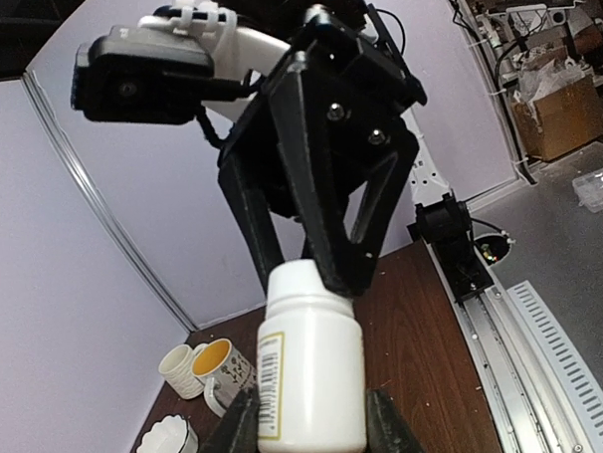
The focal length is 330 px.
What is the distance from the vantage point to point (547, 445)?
8.95 inches

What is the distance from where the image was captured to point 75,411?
523mm

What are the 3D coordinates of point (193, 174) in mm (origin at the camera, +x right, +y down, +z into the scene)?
(-266, -128, 792)

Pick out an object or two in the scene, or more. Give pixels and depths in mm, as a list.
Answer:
- white bottle (314, 381): 80 mm

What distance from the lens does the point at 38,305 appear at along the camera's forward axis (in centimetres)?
57.1

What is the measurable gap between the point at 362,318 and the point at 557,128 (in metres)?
0.632

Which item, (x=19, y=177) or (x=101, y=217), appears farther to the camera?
(x=101, y=217)

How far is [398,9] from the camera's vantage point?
578 mm

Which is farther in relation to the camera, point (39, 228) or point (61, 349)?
point (39, 228)

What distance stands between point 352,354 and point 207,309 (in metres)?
0.949

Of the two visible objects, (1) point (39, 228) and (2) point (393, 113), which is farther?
(1) point (39, 228)

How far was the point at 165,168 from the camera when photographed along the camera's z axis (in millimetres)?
795

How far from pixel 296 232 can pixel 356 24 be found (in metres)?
0.465

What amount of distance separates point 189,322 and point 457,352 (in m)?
0.807

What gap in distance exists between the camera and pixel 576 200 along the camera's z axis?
493 mm

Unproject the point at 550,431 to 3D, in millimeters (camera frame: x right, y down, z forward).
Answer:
(260, 214, 237)

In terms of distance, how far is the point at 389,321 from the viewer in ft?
1.803

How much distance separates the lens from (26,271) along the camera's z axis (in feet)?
1.889
